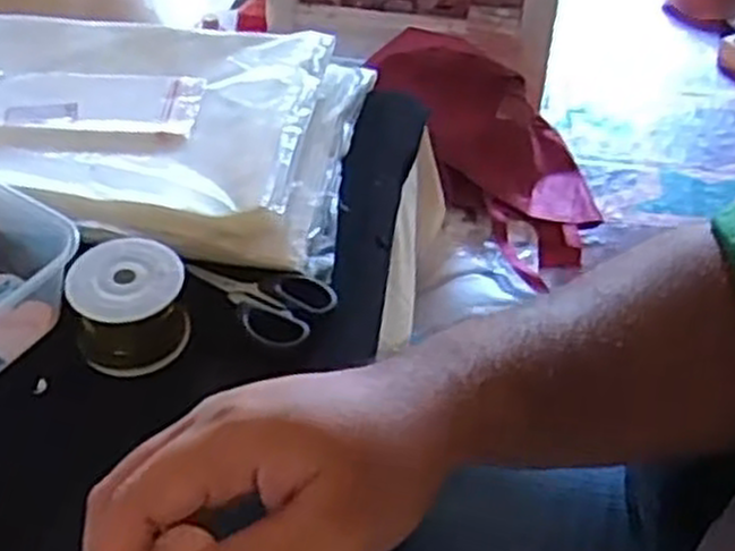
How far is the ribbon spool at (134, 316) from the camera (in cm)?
53.7
